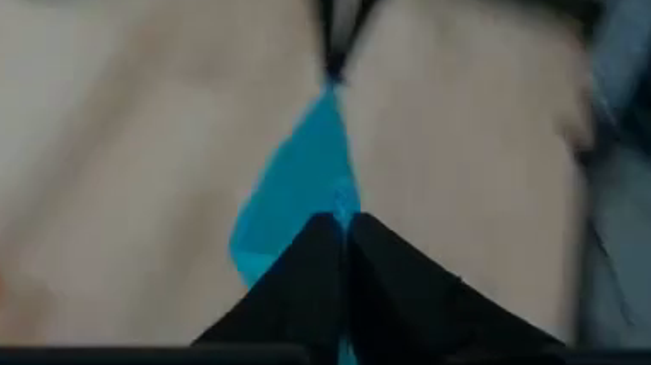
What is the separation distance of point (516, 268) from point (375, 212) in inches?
5.34

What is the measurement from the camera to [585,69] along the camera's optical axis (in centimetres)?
64.7

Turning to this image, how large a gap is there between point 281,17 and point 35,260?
0.345 meters

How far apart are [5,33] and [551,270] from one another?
55.7cm

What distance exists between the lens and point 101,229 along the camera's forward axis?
44.4 cm

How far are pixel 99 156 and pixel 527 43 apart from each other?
0.492m

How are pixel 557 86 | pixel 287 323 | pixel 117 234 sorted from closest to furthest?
pixel 287 323 < pixel 117 234 < pixel 557 86

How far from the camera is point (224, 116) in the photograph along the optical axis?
0.517 m

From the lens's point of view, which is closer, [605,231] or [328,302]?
[328,302]

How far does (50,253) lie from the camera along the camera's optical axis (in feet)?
1.403

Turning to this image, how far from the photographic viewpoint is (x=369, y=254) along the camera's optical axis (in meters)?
0.086

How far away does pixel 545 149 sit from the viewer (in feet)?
1.914

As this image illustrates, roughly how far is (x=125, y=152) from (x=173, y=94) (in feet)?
0.248

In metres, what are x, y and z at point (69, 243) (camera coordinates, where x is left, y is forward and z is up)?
(0.205, 0.434, -0.048)

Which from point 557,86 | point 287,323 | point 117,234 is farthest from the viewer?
point 557,86

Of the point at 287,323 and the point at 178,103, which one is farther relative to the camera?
the point at 178,103

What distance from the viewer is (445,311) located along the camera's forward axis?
6.8 centimetres

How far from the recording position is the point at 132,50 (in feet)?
1.736

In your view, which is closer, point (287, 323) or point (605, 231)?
point (287, 323)

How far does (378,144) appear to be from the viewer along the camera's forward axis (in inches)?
21.37

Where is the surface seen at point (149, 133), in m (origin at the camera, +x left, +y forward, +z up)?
(0.160, 0.492, 0.044)

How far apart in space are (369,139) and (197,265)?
207 millimetres

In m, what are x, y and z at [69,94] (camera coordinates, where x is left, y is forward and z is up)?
(0.235, 0.491, 0.081)
